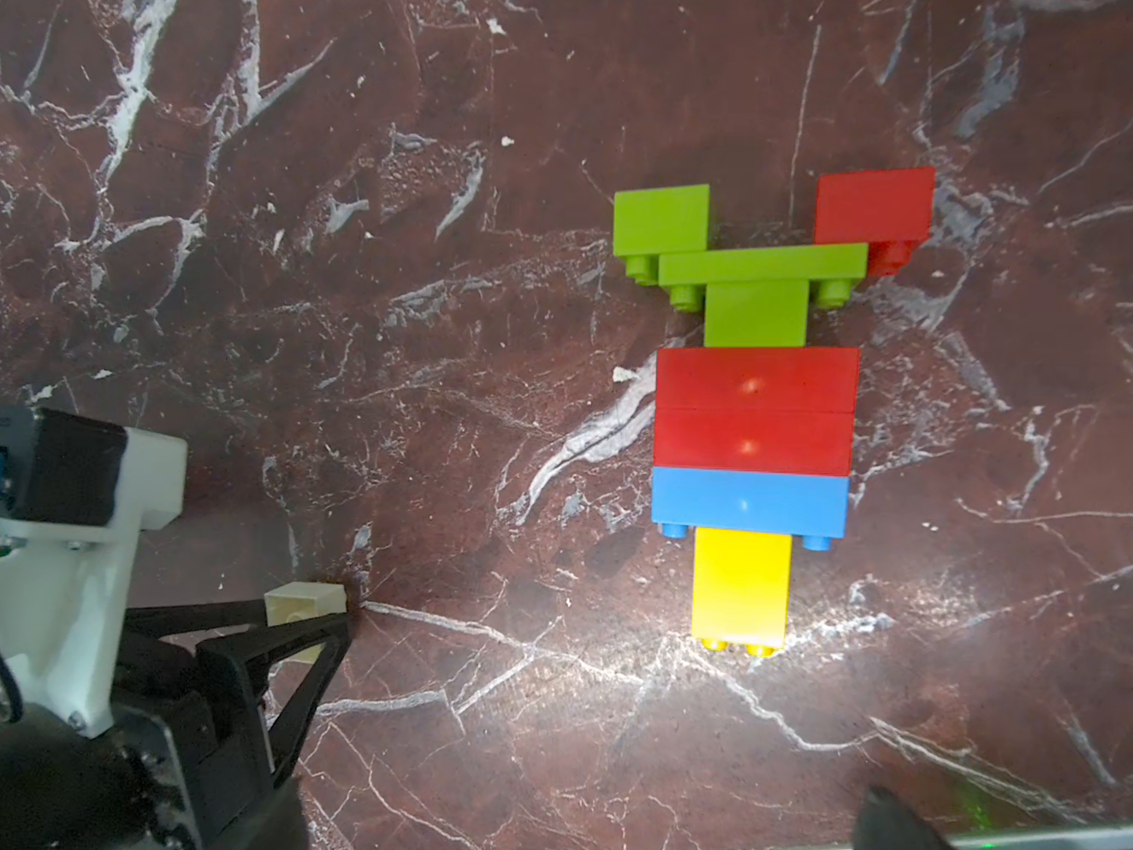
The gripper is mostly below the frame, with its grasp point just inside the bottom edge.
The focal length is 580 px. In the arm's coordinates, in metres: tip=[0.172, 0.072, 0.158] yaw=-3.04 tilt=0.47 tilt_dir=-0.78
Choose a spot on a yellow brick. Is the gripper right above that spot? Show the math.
Yellow brick: at (741, 588)
Going straight down, the gripper lands at: (693, 578)
Error right in the image ≈ 0.021 m
Error up in the image ≈ 0.006 m
Image right, in the arm's axes = (cos(yaw), sin(yaw)) = (cos(-3.04), sin(-3.04)) = (-0.995, -0.101)
Image up, in the arm's axes = (-sin(yaw), cos(yaw)) = (0.101, -0.995)
Move = error right · image right + error up · image up = 0.021 · (-0.995, -0.101) + 0.006 · (0.101, -0.995) = (-0.020, -0.008) m
Goal = tip + move = (0.172, 0.072) + (-0.020, -0.008) = (0.152, 0.064) m
Distance to move = √((-0.020)² + (-0.008)²) = 0.022 m
Lined up (within 0.02 m)? 0.022 ≥ 0.02, so no
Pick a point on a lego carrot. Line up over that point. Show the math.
Lego carrot: at (751, 428)
Going straight down, the gripper lands at: (693, 578)
Error right in the image ≈ 0.022 m
Error up in the image ≈ 0.058 m
Image right, in the arm's axes = (cos(yaw), sin(yaw)) = (cos(-3.04), sin(-3.04)) = (-0.995, -0.101)
Image up, in the arm's axes = (-sin(yaw), cos(yaw)) = (0.101, -0.995)
Move = error right · image right + error up · image up = 0.022 · (-0.995, -0.101) + 0.058 · (0.101, -0.995) = (-0.016, -0.060) m
Goal = tip + move = (0.172, 0.072) + (-0.016, -0.060) = (0.156, 0.012) m
Distance to move = √((-0.016)² + (-0.060)²) = 0.062 m
Lined up already (within 0.02 m)? 0.062 ≥ 0.02, so no
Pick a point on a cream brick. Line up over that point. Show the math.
Cream brick: at (301, 603)
Going straight down, the gripper lands at: (693, 578)
Error right in the image ≈ -0.184 m
Error up in the image ≈ -0.021 m
Image right, in the arm's axes = (cos(yaw), sin(yaw)) = (cos(-3.04), sin(-3.04)) = (-0.995, -0.101)
Image up, in the arm's axes = (-sin(yaw), cos(yaw)) = (0.101, -0.995)
Move = error right · image right + error up · image up = -0.184 · (-0.995, -0.101) + (-0.021) · (0.101, -0.995) = (0.181, 0.039) m
Goal = tip + move = (0.172, 0.072) + (0.181, 0.039) = (0.353, 0.111) m
Distance to move = √(0.181² + 0.039²) = 0.185 m
Lined up already (within 0.02 m)? 0.185 ≥ 0.02, so no
